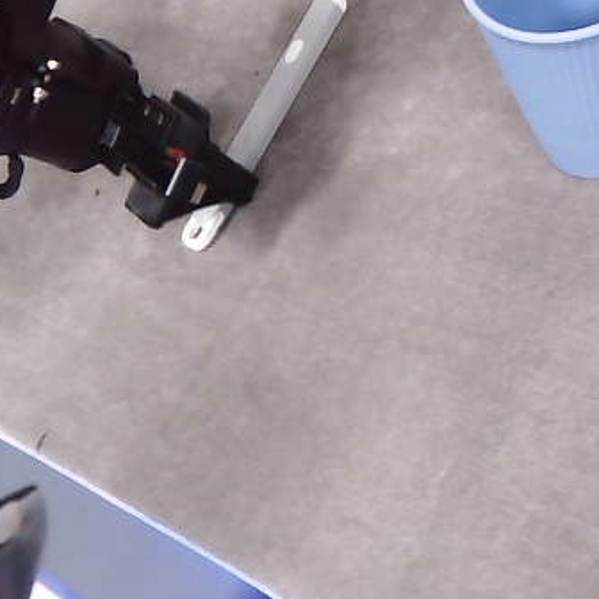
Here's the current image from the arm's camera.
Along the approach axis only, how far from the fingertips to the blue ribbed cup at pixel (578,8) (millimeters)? 256 mm.
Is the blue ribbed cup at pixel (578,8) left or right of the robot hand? Right.
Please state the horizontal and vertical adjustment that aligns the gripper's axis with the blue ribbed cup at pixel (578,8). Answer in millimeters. 106 mm to the right / 85 mm up.
